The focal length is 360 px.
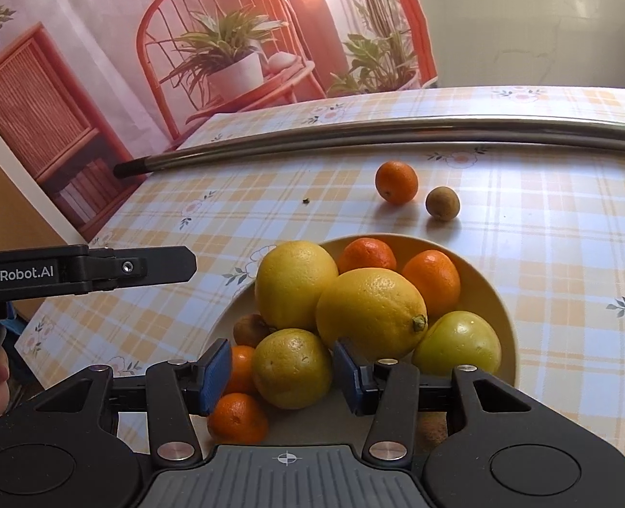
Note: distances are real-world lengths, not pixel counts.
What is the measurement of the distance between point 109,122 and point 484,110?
714mm

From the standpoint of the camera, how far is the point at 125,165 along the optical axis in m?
0.623

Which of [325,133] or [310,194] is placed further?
[325,133]

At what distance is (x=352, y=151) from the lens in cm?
39.5

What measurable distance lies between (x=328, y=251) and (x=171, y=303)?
165mm

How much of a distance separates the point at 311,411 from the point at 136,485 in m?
0.169

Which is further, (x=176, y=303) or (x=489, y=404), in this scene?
(x=176, y=303)

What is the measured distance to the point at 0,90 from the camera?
18.41 inches

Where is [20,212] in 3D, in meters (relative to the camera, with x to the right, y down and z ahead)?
(-0.947, -0.142, 0.884)

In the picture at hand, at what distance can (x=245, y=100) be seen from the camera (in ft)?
2.672

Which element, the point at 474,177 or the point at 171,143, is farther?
the point at 171,143

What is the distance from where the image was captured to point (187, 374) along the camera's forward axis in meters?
0.093

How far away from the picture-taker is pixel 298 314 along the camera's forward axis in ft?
0.698

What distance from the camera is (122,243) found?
44.8cm

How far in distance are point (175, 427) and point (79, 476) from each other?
2.4cm

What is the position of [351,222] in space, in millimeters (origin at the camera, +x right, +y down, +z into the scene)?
(34, -28, 314)

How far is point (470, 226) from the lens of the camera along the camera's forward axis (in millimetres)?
262

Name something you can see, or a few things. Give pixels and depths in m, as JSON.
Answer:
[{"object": "round yellow fruit", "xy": [292, 368], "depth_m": 0.180}, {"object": "small brown fruit", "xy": [442, 203], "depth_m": 0.265}, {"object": "yellow bowl", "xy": [500, 305], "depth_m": 0.179}]
